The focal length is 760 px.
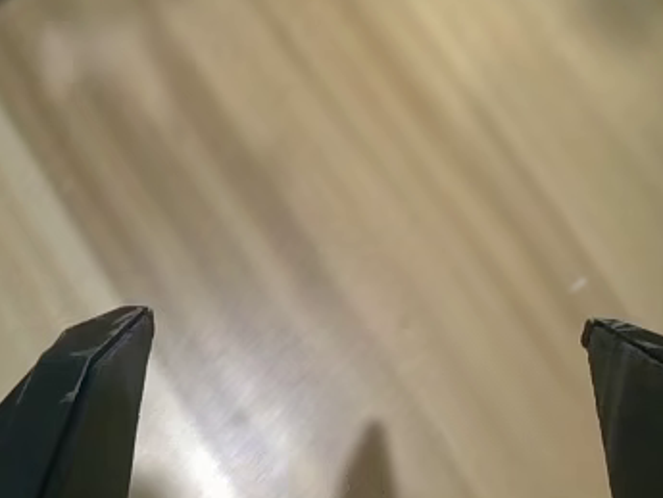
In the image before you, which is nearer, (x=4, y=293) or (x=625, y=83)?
(x=4, y=293)

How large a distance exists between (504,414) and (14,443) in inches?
6.64

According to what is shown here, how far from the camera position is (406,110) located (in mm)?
257

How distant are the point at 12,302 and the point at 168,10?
10.7 cm

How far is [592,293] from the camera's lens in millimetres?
248

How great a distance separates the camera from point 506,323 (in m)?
0.237

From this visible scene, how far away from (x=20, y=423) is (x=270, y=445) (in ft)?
0.415

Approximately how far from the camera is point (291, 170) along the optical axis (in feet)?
0.787

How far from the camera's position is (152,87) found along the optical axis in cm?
23.9

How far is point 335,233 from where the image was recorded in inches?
9.28

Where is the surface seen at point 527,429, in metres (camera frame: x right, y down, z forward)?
(0.058, 0.054, 0.227)

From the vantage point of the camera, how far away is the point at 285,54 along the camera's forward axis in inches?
10.00

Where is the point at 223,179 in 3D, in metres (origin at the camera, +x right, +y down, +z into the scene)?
(-0.033, -0.021, 0.234)

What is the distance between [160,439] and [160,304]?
0.038 m

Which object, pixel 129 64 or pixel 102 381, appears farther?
pixel 129 64

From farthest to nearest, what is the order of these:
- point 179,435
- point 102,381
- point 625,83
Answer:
point 625,83
point 179,435
point 102,381

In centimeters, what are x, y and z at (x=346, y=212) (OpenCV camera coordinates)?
(0.5, -1.1, 23.9)

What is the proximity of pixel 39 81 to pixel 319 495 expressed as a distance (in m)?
0.148

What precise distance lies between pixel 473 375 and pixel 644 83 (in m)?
0.131

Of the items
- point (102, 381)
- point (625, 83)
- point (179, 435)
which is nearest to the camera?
point (102, 381)

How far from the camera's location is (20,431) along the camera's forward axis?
0.088 metres

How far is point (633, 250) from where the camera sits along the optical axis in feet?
0.842

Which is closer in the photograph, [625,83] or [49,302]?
[49,302]
